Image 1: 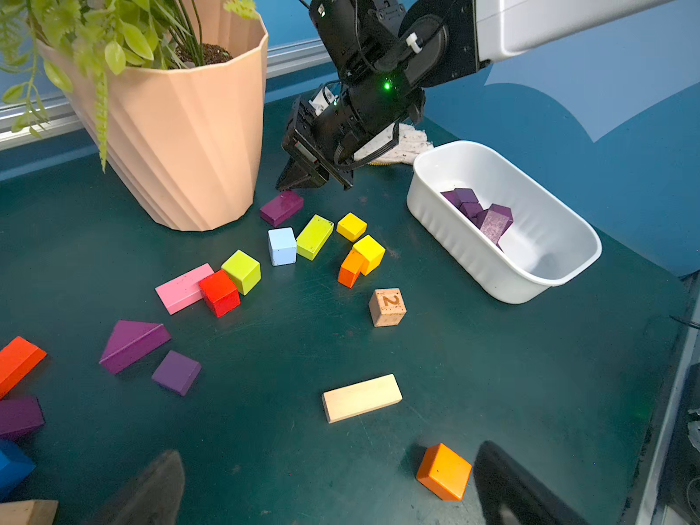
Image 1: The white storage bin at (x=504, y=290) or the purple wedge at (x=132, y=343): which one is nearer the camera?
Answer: Pretty sure it's the purple wedge.
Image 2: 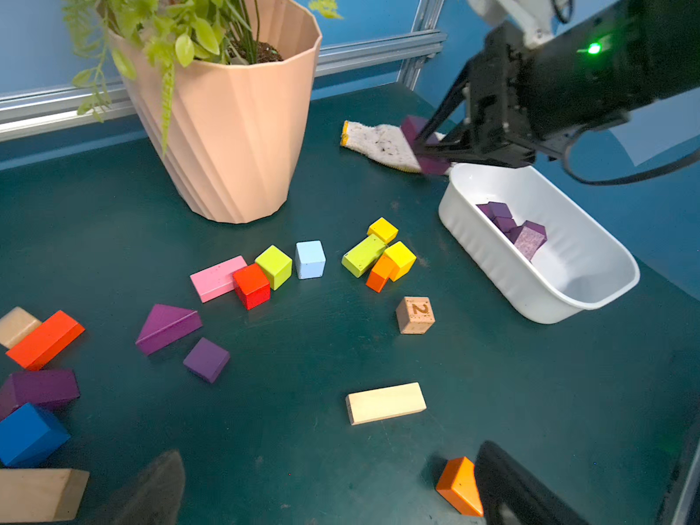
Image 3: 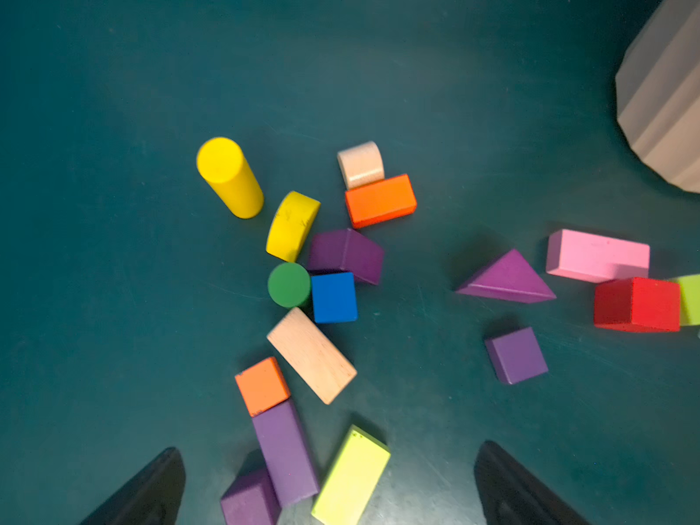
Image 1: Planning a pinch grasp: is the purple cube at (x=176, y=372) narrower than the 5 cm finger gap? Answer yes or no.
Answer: Yes
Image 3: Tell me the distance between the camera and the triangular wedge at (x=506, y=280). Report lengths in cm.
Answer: Estimated at 19.7 cm.
